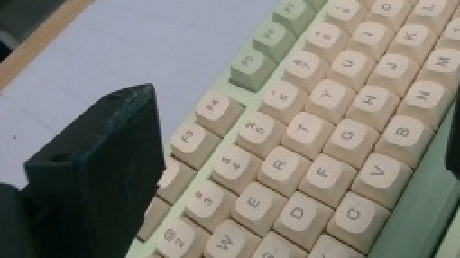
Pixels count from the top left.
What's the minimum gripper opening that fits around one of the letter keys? 1.6 centimeters
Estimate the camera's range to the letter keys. 15.5 centimeters
